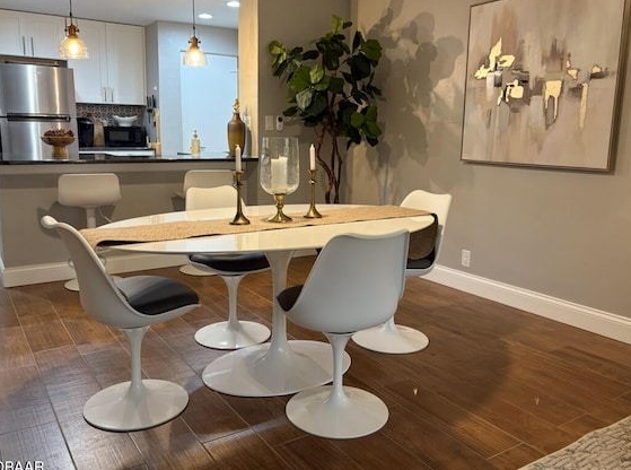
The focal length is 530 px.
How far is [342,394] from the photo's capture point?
7.22ft

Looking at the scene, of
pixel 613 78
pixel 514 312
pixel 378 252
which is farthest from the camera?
pixel 514 312

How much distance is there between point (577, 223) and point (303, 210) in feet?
5.46

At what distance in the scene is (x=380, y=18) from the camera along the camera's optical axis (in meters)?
4.44

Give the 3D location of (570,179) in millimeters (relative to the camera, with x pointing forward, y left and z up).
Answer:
(3188, -1511, 332)

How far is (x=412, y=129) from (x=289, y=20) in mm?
1401

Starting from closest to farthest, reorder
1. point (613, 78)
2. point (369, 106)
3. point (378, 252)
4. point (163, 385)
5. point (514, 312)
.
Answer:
point (378, 252) → point (163, 385) → point (613, 78) → point (514, 312) → point (369, 106)

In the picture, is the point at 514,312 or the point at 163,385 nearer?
the point at 163,385

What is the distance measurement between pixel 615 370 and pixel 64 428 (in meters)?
2.52

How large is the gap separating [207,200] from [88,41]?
14.2 ft

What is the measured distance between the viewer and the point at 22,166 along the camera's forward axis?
144 inches

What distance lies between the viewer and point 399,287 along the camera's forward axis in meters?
2.01

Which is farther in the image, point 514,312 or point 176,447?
point 514,312

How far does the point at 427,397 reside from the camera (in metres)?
2.36

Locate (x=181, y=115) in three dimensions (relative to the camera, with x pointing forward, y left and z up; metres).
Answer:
(6.53, 1.66, 1.47)

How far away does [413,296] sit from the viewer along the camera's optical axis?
12.5ft

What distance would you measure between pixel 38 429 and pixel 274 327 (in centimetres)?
105

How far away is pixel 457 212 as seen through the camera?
3.95 metres

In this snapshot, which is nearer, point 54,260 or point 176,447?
point 176,447

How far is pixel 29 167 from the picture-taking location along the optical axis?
3.70 metres

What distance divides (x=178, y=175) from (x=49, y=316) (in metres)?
1.59

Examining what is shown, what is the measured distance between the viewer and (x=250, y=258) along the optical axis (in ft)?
9.03

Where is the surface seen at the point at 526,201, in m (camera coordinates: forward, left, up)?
(3.46, -1.36, 0.22)
